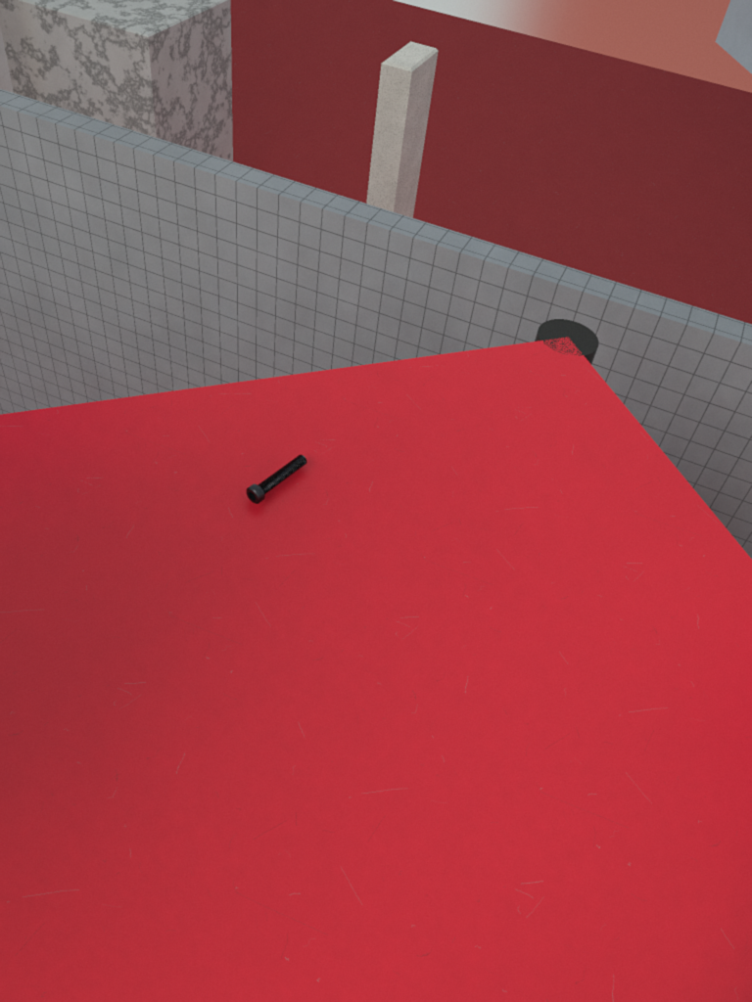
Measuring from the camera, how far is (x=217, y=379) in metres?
0.587

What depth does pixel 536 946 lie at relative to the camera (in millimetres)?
141

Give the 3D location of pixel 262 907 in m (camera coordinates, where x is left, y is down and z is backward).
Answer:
(0.019, 0.068, -0.140)

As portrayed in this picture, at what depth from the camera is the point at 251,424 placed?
0.730 ft

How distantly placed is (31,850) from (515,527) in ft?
0.409

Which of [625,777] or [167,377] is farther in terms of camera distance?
[167,377]

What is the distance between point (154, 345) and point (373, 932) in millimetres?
511

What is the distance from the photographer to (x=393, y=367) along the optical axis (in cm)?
24.6

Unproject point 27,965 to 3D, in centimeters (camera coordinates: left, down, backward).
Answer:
(5.4, 7.3, -13.1)

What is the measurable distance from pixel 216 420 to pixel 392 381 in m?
0.052

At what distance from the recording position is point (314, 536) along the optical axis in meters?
0.198

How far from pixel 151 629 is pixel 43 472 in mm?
55

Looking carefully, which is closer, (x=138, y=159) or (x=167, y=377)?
(x=138, y=159)

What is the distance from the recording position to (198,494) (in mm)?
203

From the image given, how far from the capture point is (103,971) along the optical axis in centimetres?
13.2

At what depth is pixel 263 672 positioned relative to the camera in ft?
0.562
